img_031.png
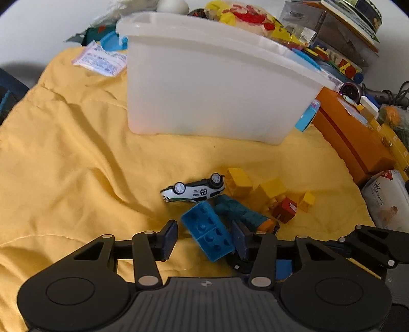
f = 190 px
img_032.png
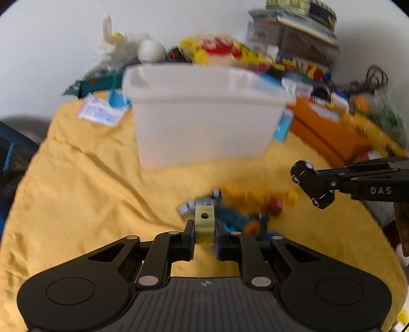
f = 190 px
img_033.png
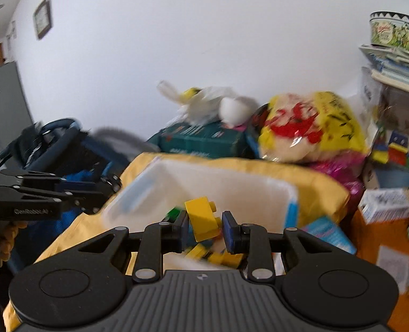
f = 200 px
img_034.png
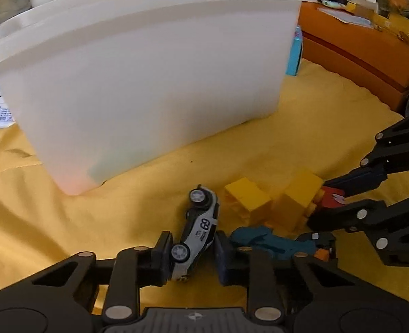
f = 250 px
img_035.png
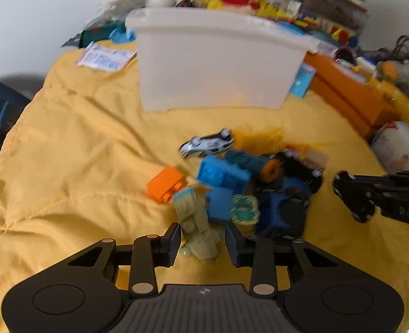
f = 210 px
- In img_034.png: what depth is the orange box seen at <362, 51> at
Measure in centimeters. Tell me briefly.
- It's about 29.0 centimeters away.
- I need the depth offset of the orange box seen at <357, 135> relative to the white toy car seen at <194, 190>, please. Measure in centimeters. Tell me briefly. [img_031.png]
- Around 11.6 centimeters deeper.
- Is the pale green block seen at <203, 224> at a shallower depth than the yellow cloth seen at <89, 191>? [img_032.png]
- Yes.
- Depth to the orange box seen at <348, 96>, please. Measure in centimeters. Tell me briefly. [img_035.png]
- It's roughly 34.5 centimeters from the lens.
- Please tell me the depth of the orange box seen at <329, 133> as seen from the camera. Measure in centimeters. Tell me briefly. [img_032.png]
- Its depth is about 36.9 centimeters.
